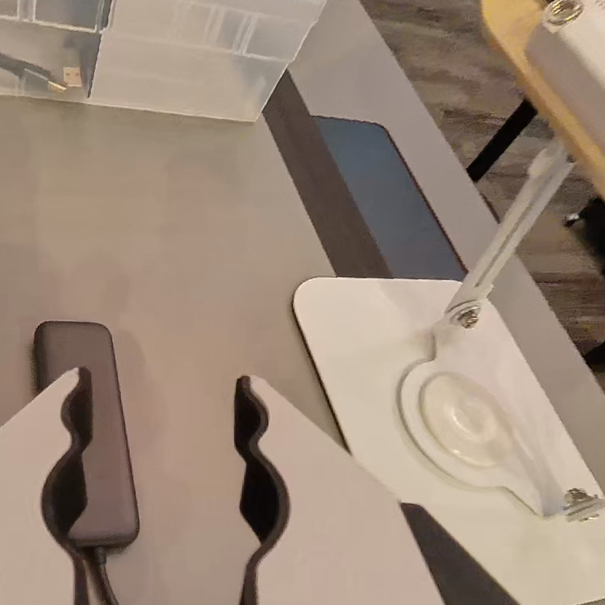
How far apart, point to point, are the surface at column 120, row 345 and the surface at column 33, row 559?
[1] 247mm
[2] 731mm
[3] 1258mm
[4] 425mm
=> [1]
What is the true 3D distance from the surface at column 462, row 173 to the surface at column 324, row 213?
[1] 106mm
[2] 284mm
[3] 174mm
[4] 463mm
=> [3]
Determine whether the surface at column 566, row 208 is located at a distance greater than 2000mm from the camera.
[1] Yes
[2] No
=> [1]
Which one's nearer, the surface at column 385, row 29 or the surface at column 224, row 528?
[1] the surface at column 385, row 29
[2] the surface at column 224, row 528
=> [2]
